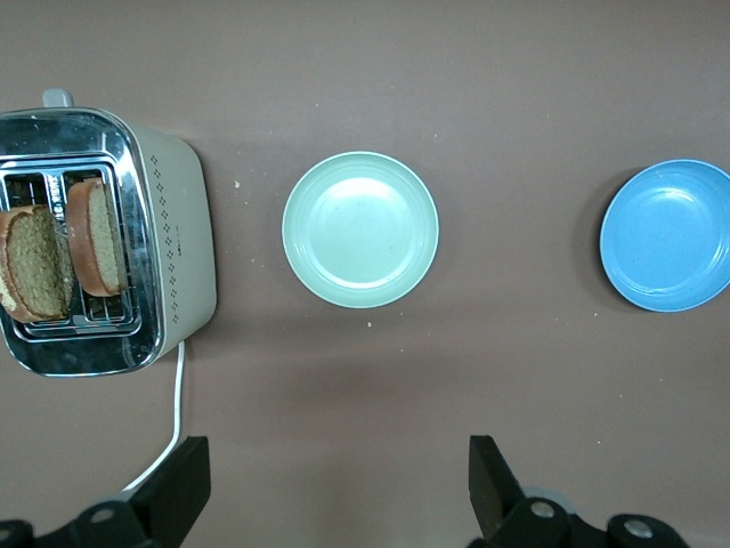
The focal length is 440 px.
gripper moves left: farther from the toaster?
No.
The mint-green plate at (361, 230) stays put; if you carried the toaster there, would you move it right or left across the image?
right
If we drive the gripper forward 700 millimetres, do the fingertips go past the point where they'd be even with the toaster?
Yes.
